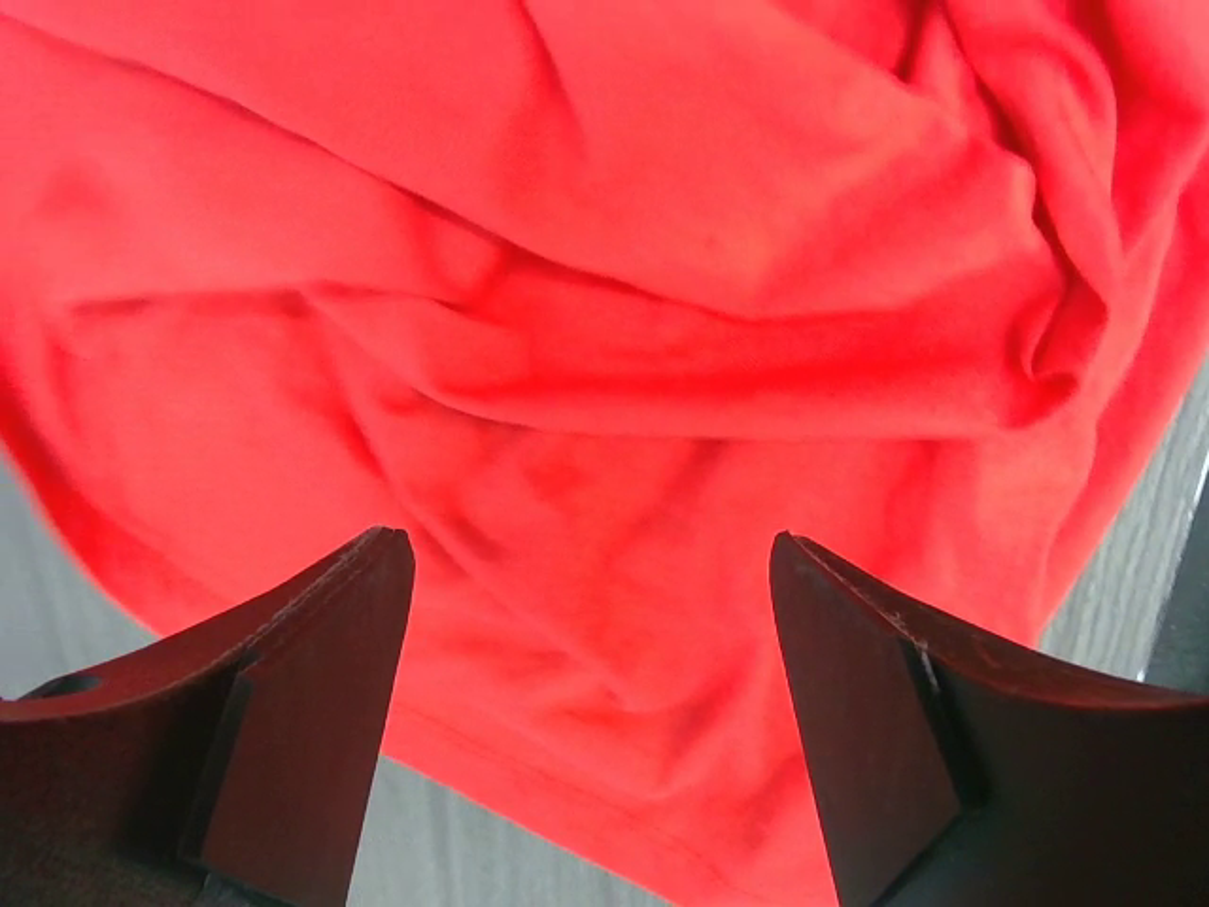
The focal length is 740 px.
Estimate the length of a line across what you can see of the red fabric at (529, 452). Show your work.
Real span ≈ 34.2 cm
Opposite edges: (12, 452), (1147, 452)
Span in the image = 1147 - 12 = 1135 px
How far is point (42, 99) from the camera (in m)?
0.189
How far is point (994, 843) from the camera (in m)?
0.068
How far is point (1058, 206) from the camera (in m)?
0.160
